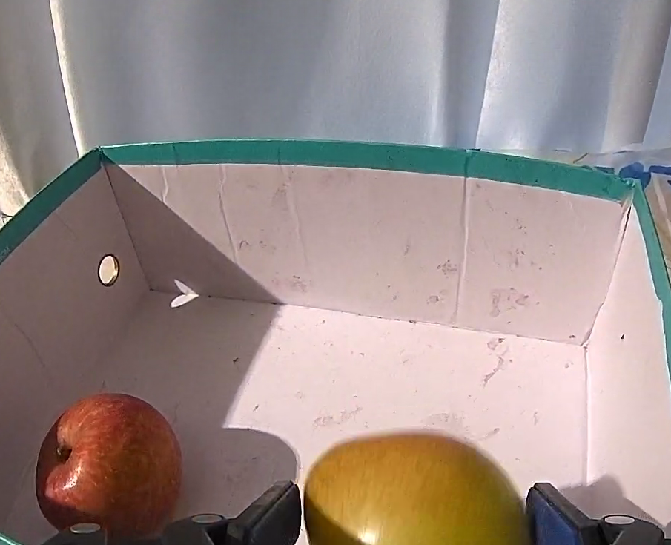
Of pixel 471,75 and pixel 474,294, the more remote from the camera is pixel 471,75.
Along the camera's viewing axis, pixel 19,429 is 9.8 inches out.
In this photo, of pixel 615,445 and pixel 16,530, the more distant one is pixel 16,530.
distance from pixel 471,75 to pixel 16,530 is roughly 17.5 inches
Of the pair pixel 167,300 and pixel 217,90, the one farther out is pixel 217,90.
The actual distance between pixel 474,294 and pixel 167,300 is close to 7.5 inches.
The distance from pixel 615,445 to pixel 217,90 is 15.0 inches.
